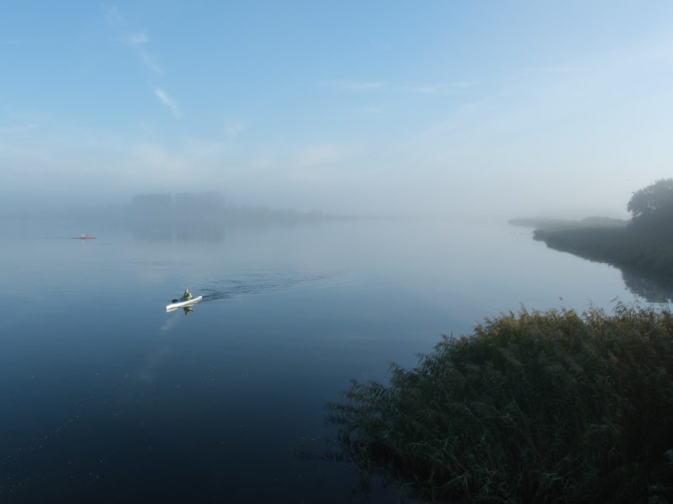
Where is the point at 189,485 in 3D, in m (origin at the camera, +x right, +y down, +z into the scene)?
(-3.59, 5.70, 11.28)

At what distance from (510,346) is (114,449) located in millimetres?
11735

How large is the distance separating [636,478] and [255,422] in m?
10.0

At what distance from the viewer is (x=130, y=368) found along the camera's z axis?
63.3 ft

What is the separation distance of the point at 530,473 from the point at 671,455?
269 centimetres

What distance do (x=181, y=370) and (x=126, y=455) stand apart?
21.6 feet

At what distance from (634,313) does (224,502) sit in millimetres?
14599

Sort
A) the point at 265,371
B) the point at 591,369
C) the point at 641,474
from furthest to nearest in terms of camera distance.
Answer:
the point at 265,371, the point at 591,369, the point at 641,474

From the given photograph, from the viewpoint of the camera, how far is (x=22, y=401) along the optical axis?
15.9 m

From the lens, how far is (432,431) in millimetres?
11514

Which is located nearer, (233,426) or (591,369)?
(591,369)

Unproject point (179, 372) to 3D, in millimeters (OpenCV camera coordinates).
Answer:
(-6430, 4911, 18933)

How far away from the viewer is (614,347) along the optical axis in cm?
1295

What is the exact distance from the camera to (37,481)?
11.4 metres

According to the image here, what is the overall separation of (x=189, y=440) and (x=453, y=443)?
7.46 m

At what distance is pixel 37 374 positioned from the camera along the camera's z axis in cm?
1839

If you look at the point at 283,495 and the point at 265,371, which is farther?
the point at 265,371

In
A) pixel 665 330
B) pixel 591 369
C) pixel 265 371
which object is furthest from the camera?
pixel 265 371

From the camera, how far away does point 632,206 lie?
7307 centimetres

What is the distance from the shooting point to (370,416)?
13561mm

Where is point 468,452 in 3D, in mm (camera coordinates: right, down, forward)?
(2961, 4512, 10512)

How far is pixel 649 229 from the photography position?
212 feet

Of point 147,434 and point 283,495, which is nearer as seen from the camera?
point 283,495
